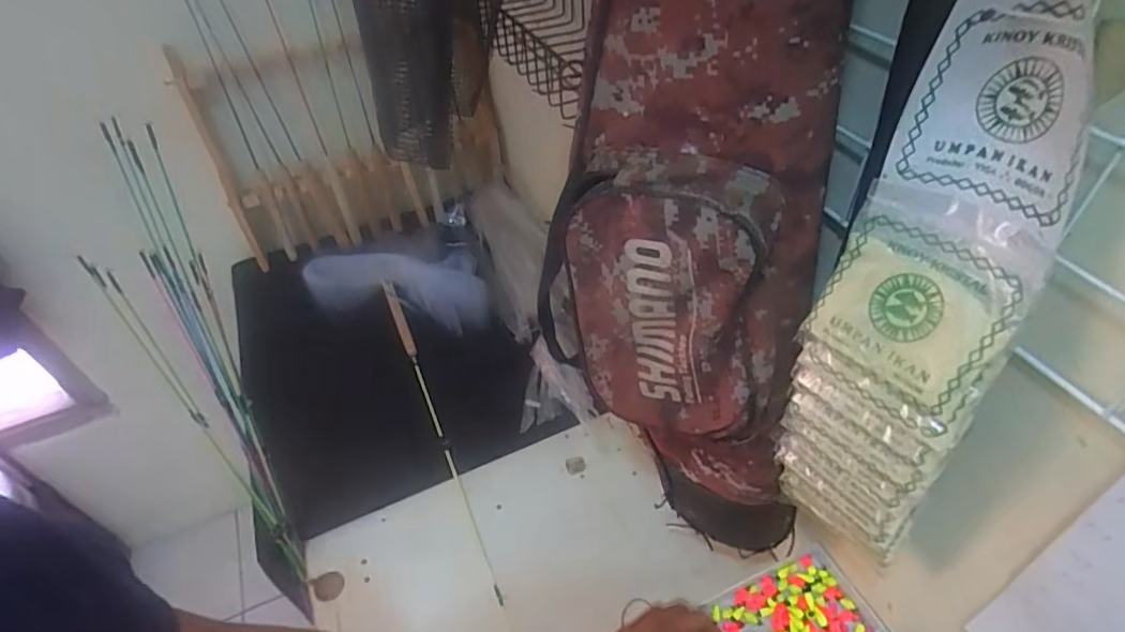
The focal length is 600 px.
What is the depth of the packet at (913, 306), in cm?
32.9
